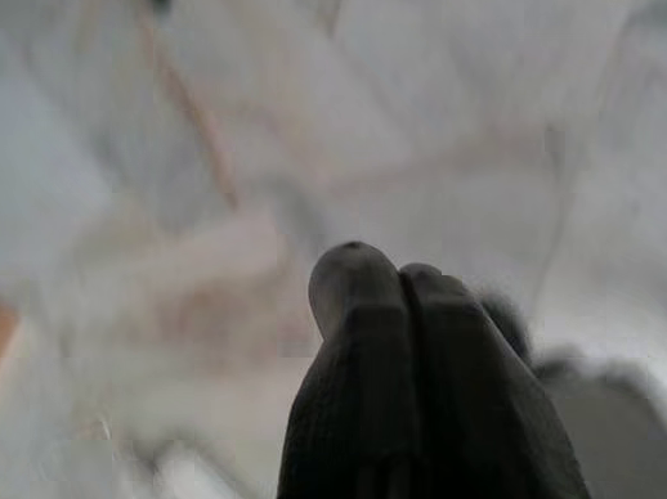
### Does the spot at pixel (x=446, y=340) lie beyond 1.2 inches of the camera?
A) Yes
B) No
A)

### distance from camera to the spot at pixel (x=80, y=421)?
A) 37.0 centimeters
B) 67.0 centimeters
B)

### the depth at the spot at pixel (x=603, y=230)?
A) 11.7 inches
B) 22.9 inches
B)

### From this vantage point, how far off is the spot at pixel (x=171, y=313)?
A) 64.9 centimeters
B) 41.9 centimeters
A)

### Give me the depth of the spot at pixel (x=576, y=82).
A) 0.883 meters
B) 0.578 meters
B)

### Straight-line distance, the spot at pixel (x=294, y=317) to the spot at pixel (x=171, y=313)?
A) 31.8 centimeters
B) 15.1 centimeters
B)

